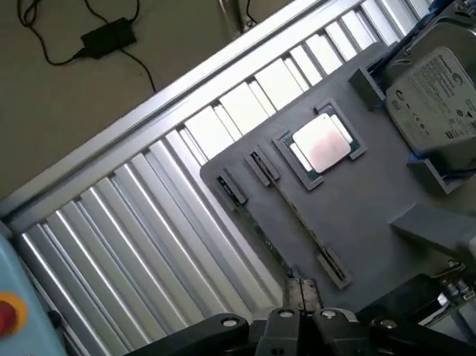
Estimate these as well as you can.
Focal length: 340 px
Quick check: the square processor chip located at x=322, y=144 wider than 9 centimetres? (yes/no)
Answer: No
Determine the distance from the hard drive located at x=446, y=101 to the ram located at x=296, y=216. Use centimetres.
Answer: Roughly 15.5 centimetres
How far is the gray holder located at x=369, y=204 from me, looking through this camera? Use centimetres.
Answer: Roughly 31.6 centimetres
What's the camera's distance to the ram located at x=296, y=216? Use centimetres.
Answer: Roughly 31.7 centimetres
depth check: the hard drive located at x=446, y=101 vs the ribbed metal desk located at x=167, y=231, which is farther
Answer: The ribbed metal desk
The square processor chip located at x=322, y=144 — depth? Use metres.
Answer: Roughly 0.300 metres
